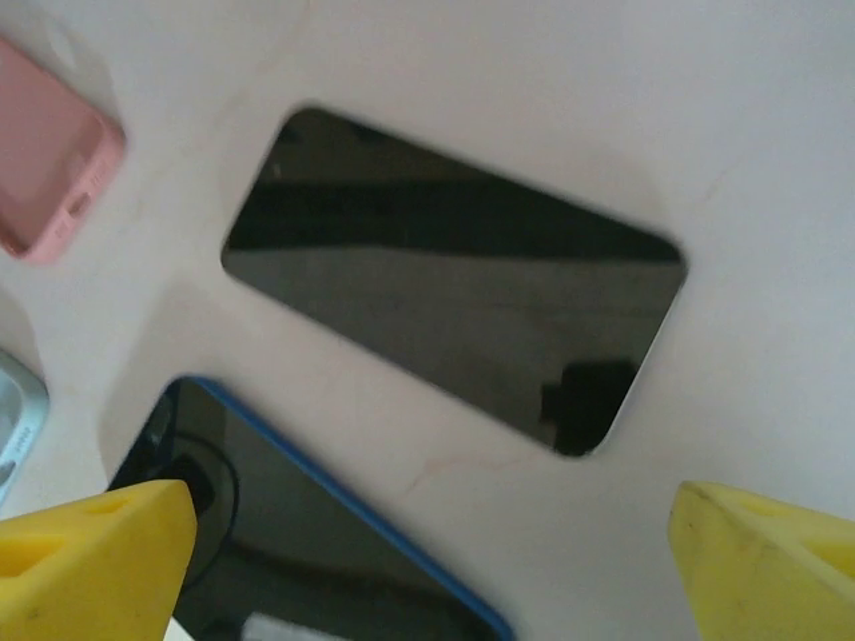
**Question:** Are my finger tips less than 40 cm off from the light blue phone case at x=22, y=390?
[A] No
[B] Yes
**Answer:** B

**Question:** What's the sideways correction so the jaws line up with the pink case at x=60, y=147?
[A] 17.1 cm right
[B] 17.1 cm left
**Answer:** B

**Question:** Estimate how much forward motion is left before the fingertips draw level with the pink case at x=60, y=147.
[A] 18.0 cm
[B] 9.6 cm
**Answer:** A

